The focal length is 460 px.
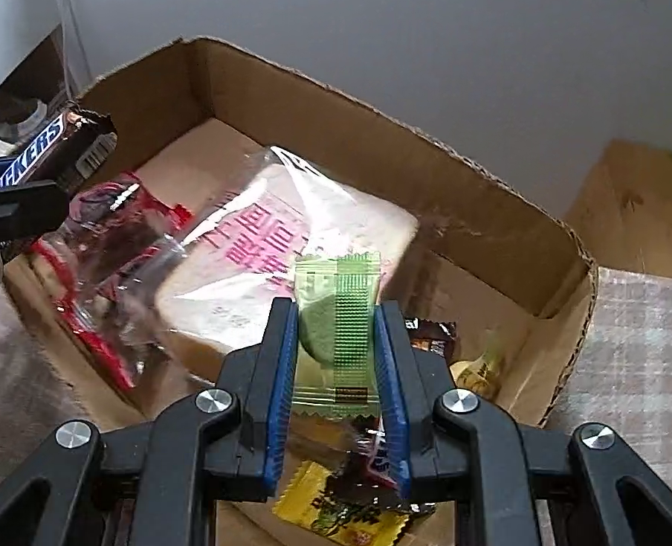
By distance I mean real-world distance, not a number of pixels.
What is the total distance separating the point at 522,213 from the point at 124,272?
176mm

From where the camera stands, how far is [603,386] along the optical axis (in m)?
0.198

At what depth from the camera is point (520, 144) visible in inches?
26.68

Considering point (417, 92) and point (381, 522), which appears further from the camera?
point (417, 92)

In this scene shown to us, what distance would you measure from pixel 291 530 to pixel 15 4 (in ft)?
2.547

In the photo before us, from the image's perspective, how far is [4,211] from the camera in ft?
0.390

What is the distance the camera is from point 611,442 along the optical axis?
0.221ft

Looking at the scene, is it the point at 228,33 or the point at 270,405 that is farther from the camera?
the point at 228,33

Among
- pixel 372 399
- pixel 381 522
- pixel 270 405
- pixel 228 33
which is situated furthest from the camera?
pixel 228 33

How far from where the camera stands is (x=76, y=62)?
2.260ft

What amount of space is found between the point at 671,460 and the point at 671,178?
60.9 cm

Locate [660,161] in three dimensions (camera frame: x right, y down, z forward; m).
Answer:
(0.542, -0.161, 0.607)

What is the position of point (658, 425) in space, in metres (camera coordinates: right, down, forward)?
(0.163, 0.086, 0.184)

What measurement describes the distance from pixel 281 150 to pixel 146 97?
0.103 m

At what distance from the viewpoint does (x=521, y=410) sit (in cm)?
15.6

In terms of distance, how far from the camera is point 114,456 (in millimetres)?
71

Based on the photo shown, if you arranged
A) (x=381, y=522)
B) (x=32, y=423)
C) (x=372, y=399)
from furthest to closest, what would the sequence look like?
(x=32, y=423) > (x=381, y=522) > (x=372, y=399)

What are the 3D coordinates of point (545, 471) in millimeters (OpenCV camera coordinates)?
(36, 36, 70)

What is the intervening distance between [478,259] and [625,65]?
20.93 inches

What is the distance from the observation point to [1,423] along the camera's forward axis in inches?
7.21

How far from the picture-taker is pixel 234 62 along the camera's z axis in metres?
0.236

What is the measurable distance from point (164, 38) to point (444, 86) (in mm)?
445
